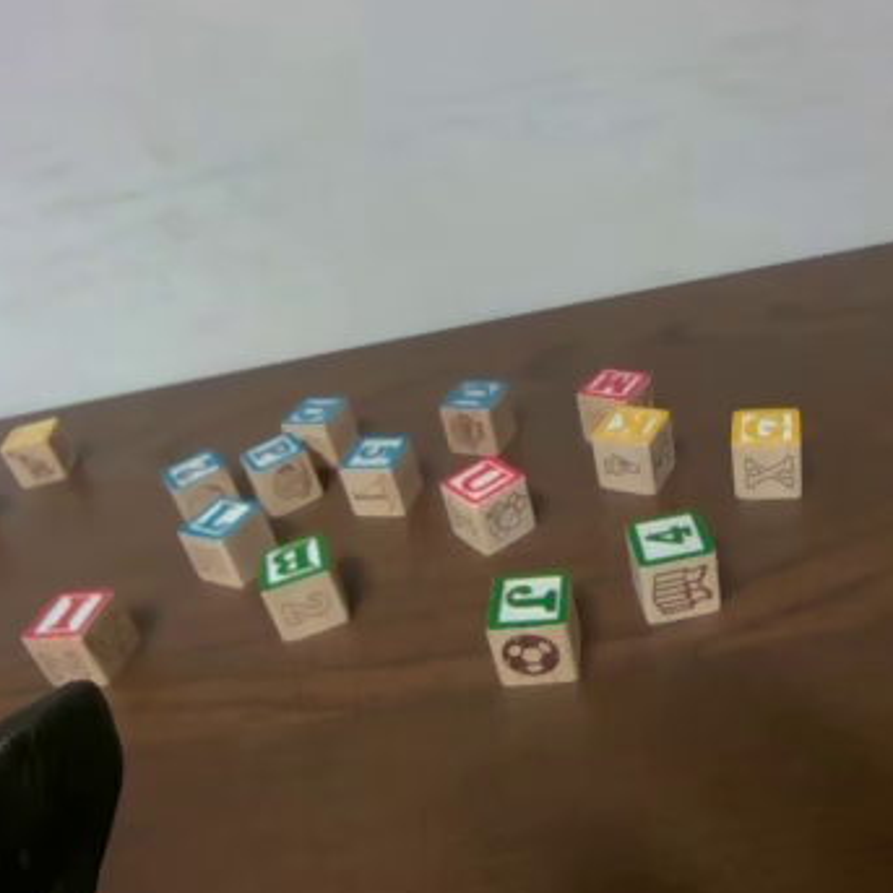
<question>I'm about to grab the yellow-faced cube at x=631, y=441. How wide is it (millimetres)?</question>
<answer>roughly 38 millimetres</answer>
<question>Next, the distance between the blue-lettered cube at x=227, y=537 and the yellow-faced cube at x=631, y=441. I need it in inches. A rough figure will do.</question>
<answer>Best guess: 8 inches.</answer>
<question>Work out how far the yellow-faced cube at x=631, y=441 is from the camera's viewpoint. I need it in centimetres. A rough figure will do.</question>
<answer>Its depth is about 40 centimetres.</answer>
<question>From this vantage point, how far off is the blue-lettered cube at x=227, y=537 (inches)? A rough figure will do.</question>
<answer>15 inches from the camera.</answer>
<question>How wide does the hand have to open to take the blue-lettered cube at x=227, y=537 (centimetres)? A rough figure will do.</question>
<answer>Looks like 4 centimetres.</answer>
